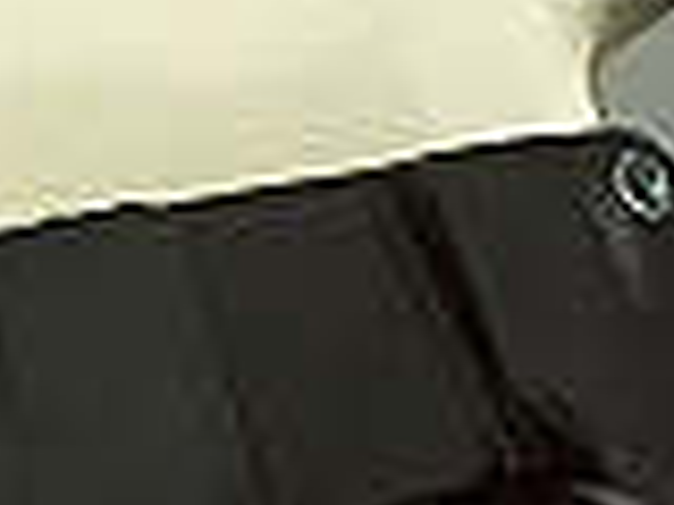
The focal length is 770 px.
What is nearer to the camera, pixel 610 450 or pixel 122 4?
pixel 610 450

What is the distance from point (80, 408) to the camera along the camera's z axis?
1.363 feet

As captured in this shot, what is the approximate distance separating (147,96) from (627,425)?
0.55m

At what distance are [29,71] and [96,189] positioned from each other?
142 millimetres

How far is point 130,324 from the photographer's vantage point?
0.44 meters

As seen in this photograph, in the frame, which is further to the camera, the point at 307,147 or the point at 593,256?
the point at 307,147

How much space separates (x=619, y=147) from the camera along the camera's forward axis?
63.8 cm

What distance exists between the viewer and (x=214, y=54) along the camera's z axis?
853mm

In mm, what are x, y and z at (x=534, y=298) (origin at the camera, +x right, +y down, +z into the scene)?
(134, 33, 561)

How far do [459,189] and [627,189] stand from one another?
139 mm

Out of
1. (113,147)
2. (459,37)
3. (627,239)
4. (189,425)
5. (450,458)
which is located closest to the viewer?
(189,425)

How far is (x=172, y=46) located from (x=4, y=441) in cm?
55.1

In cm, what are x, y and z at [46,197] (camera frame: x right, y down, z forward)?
(-28.9, -5.6, 73.1)

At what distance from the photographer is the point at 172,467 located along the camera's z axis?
420 millimetres

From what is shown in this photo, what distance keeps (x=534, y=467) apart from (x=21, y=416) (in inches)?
12.84

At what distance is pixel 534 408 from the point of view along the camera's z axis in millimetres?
524

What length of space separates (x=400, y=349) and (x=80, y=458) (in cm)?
23.3

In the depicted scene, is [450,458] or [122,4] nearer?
[450,458]

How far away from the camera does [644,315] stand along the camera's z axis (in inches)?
23.46

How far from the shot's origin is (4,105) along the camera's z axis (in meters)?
0.74

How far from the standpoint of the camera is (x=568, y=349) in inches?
21.87

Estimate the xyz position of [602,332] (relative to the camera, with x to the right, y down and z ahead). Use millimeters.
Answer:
(182, 57, 574)

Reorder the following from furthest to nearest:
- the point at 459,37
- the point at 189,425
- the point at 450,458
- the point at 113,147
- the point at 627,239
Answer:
the point at 459,37 > the point at 113,147 > the point at 627,239 > the point at 450,458 > the point at 189,425
